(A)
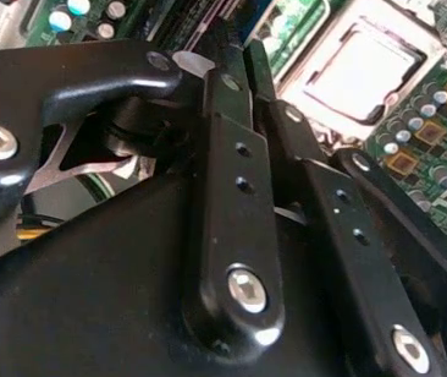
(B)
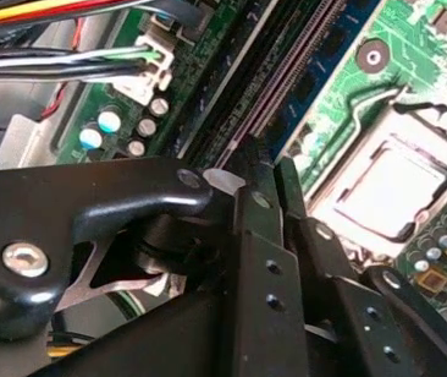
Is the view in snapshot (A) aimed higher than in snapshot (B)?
No
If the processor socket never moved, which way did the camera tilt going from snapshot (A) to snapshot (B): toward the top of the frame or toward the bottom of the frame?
Toward the top of the frame
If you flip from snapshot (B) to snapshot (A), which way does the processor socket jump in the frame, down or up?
Up
